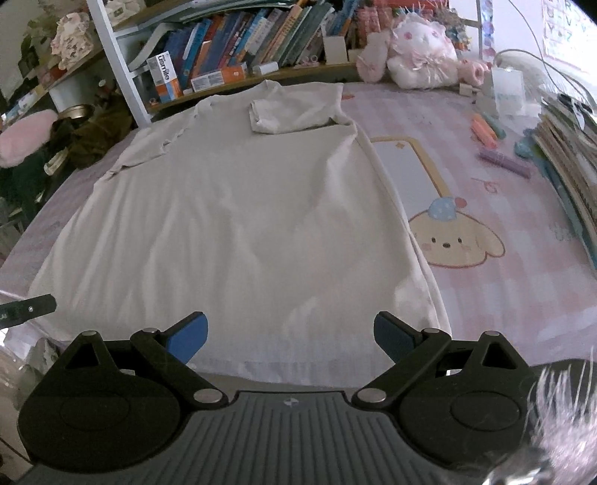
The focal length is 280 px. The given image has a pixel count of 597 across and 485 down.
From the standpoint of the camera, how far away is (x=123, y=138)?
0.653m

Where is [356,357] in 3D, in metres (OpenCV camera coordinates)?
(0.042, 0.069, 0.167)

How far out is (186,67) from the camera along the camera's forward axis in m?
0.619

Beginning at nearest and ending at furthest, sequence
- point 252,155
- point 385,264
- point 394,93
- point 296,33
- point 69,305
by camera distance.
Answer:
point 385,264 → point 69,305 → point 252,155 → point 394,93 → point 296,33

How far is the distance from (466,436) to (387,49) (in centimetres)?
63.3

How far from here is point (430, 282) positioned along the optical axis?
0.605 feet

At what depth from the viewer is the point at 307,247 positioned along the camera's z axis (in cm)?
23.8

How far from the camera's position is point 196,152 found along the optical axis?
42.7cm

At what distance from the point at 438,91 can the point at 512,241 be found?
423 mm

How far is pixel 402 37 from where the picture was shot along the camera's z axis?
40.8cm

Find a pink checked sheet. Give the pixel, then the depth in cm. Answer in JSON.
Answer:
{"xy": [504, 299], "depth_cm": 16.8}

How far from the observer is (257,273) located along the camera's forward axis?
0.755 feet

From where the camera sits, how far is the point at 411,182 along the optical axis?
275 mm

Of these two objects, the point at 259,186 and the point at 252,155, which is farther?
the point at 252,155

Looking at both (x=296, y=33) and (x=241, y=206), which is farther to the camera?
(x=296, y=33)

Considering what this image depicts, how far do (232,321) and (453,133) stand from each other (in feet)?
1.262

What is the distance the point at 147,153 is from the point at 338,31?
53.0cm

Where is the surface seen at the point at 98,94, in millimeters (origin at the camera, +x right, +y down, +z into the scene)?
(-721, -585, 746)
